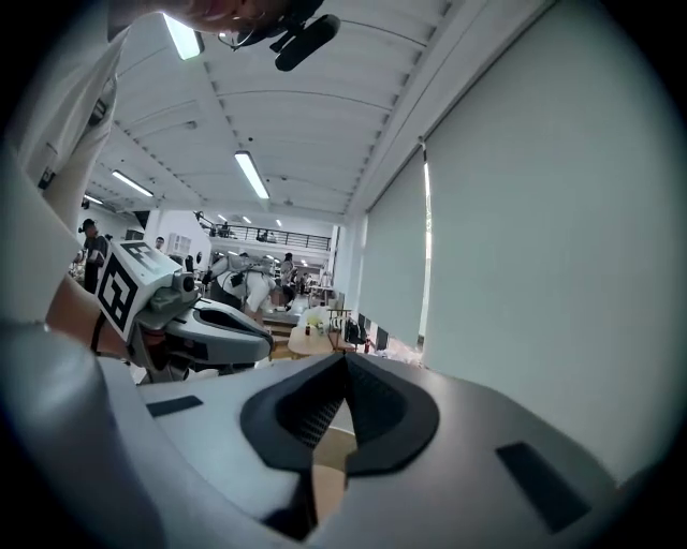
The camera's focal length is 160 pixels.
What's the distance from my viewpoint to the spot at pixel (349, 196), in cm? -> 316.2 cm
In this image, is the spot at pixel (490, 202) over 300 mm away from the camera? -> yes
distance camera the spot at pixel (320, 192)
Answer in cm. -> 308.5 cm
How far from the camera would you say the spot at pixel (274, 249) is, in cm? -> 517.2 cm
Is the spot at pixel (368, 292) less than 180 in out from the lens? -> yes
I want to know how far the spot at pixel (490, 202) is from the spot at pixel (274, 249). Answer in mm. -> 5562 mm
